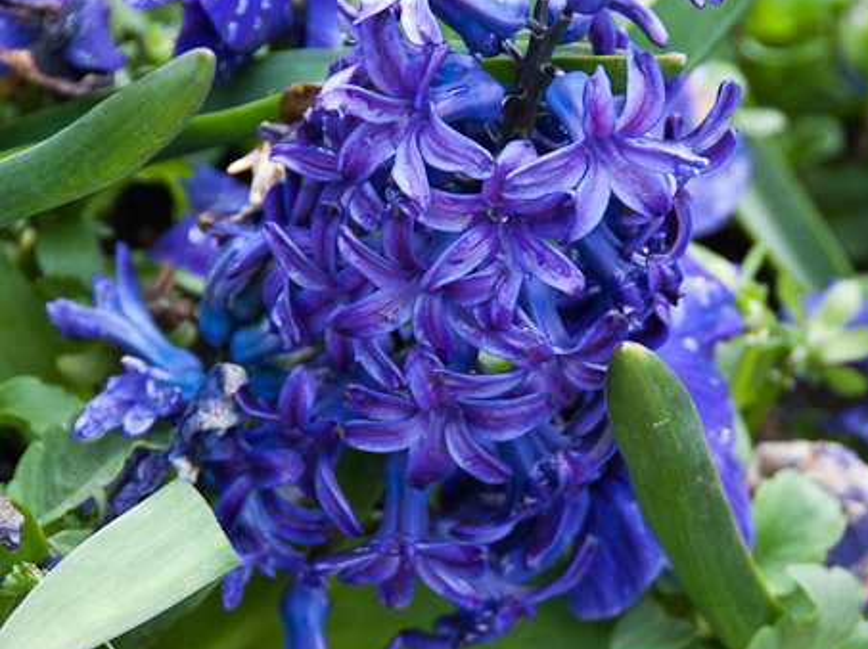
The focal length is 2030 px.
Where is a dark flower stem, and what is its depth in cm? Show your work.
Location: (531, 79)
Endpoints: (504, 146), (566, 12)
Apparent span = sqrt((566 - 504)^2 + (146 - 12)^2) = 148 px
True span: about 2.2 cm
Distance from the camera = focal length * true span / apparent span = 2030 * 2.2 / 148 = 30.2 cm
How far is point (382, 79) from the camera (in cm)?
29.4
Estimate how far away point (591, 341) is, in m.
0.308
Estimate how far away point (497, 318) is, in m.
0.297
